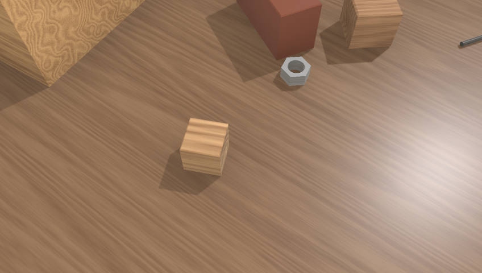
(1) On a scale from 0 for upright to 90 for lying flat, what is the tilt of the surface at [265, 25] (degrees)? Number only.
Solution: 0
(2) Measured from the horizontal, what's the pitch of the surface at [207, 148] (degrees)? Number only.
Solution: 0
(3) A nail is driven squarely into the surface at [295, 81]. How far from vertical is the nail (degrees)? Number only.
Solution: 90
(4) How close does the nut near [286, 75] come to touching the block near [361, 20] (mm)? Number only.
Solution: 42
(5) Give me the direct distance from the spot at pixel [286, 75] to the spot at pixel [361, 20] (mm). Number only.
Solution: 69
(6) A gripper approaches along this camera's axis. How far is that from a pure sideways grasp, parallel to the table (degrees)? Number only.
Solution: 57
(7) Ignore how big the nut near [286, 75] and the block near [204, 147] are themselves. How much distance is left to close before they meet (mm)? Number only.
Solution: 67
